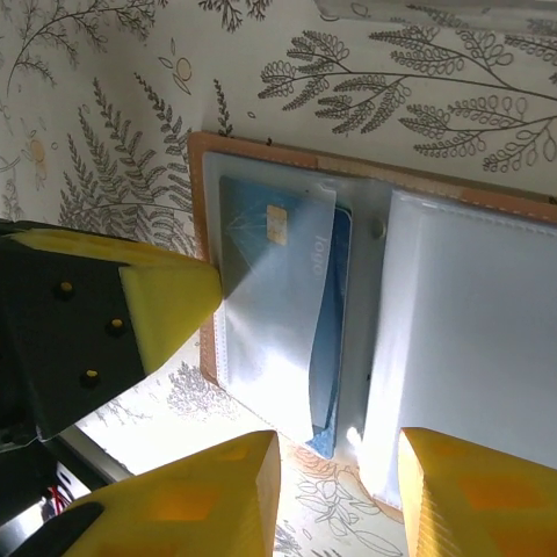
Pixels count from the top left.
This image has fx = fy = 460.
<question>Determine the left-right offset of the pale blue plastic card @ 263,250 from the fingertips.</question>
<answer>2.4 cm to the left.</answer>
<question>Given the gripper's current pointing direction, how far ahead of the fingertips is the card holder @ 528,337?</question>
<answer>Around 2.3 cm.</answer>
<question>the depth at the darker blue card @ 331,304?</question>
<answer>Around 14.1 cm.</answer>
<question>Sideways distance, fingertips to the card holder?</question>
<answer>4.6 cm to the right.</answer>
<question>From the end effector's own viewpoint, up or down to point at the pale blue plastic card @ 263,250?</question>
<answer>Up.</answer>
